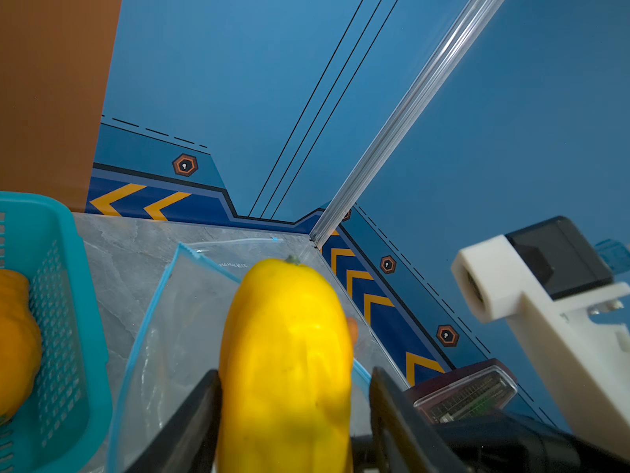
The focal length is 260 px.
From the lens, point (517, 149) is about 0.548 meters away.
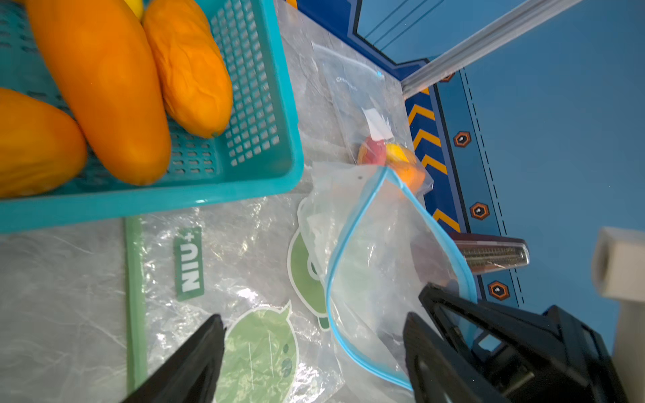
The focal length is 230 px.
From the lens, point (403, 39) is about 0.587 meters away.
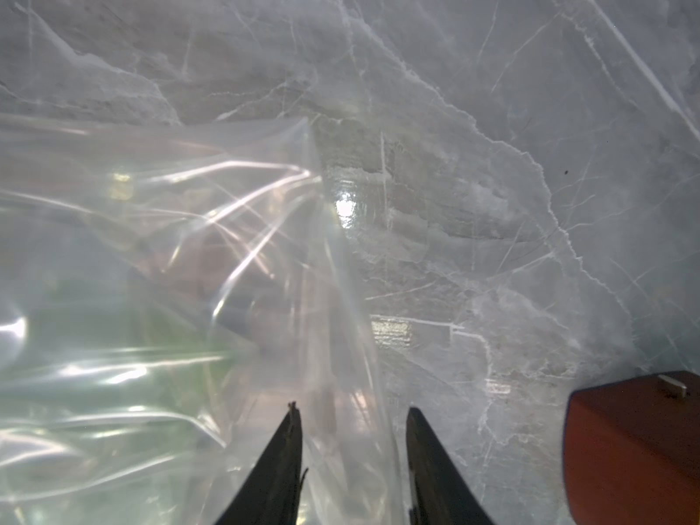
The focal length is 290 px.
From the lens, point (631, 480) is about 0.161 meters away.
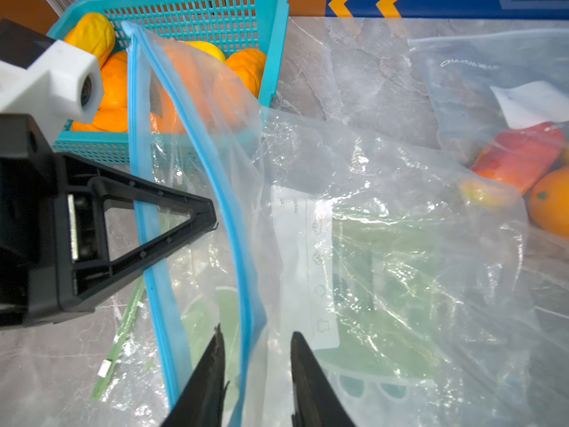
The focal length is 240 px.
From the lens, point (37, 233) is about 0.082 meters away.
